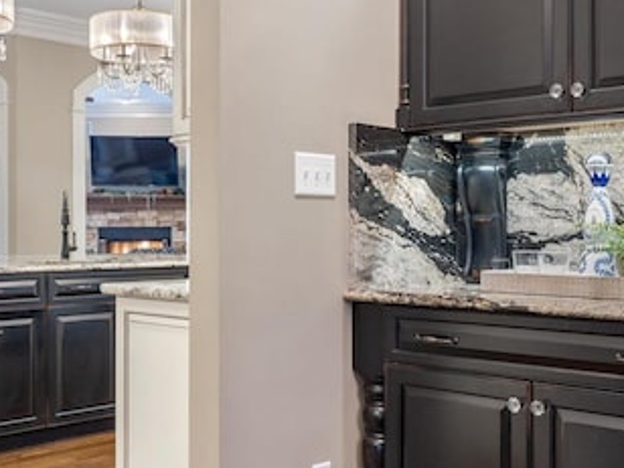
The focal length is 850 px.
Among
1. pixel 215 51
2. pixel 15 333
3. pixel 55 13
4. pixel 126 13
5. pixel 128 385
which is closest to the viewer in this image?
pixel 215 51

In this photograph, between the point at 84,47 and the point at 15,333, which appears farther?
the point at 84,47

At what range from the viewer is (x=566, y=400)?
2.03 meters

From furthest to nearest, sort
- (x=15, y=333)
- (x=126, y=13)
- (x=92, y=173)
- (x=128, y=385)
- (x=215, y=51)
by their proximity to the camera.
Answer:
(x=92, y=173), (x=126, y=13), (x=15, y=333), (x=128, y=385), (x=215, y=51)

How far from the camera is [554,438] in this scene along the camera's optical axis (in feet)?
6.71

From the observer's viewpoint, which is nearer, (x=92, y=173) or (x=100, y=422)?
(x=100, y=422)

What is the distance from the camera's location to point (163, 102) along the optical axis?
13.3 metres

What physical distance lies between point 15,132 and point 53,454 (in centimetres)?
411

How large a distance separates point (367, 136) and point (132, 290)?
2.84 ft

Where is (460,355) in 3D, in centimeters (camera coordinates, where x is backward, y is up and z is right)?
(-224, -31, 39)

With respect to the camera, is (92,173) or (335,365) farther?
(92,173)

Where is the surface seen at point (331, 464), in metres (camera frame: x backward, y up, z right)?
(-2.44, -0.65, 0.05)

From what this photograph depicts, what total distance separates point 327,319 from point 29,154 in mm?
5798

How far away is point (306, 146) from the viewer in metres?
2.36

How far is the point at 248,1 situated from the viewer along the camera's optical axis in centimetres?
220

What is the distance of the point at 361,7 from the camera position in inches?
98.8

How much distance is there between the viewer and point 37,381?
4216 millimetres

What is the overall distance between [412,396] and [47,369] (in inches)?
98.5

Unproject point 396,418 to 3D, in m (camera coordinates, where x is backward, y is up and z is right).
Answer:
(-2.38, -0.51, 0.23)

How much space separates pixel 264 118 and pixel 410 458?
39.4 inches

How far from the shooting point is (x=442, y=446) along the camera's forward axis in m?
2.26

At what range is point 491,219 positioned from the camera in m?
2.74

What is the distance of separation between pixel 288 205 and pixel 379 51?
61cm
